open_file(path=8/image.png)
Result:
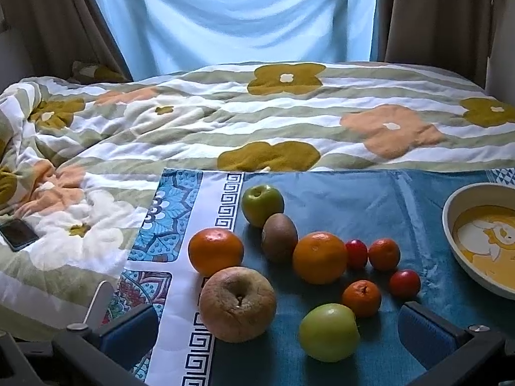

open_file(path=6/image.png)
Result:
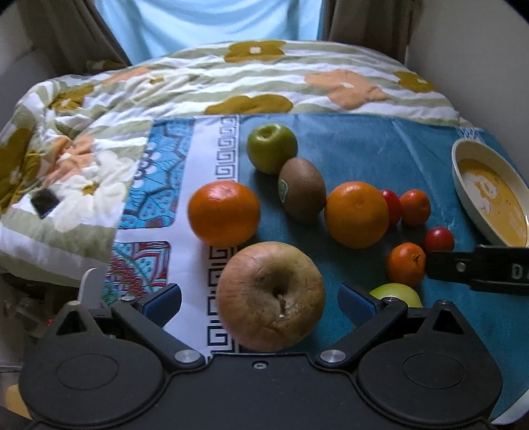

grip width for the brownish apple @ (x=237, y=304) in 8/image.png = 7.2 centimetres
